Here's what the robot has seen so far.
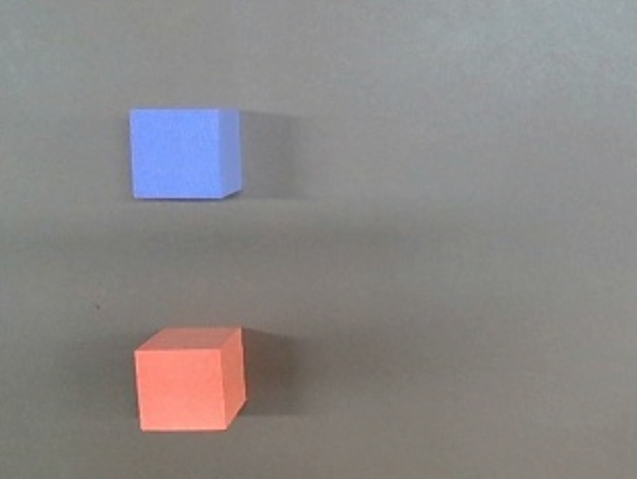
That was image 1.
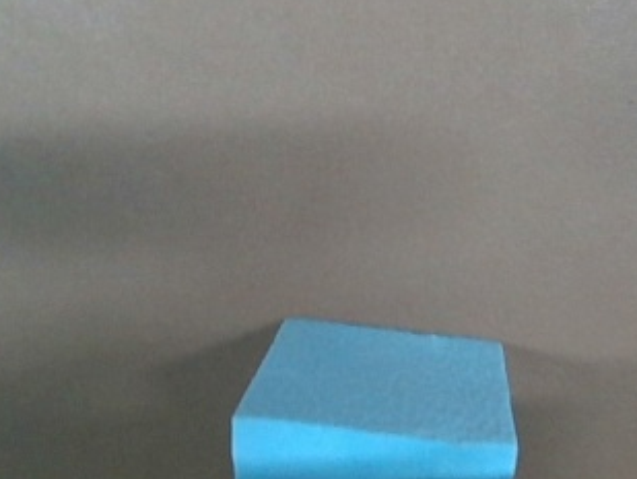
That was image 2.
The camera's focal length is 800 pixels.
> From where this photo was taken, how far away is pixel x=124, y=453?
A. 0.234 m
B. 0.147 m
A
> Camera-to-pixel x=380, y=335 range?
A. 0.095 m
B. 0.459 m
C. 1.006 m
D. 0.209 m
D
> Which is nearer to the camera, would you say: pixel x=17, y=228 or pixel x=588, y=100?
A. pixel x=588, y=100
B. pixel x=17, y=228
A
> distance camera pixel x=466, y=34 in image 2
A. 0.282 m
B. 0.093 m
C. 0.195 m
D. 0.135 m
C
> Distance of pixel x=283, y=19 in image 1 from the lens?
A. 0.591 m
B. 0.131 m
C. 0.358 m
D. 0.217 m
A
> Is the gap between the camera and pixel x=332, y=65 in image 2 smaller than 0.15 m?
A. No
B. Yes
A
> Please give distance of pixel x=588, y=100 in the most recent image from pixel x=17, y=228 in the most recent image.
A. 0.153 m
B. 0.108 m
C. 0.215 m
A
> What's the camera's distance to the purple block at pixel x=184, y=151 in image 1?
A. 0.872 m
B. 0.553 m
B
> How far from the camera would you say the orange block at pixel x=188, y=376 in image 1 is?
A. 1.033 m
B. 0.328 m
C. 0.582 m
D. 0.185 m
C
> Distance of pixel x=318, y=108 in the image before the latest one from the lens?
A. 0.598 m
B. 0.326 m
A
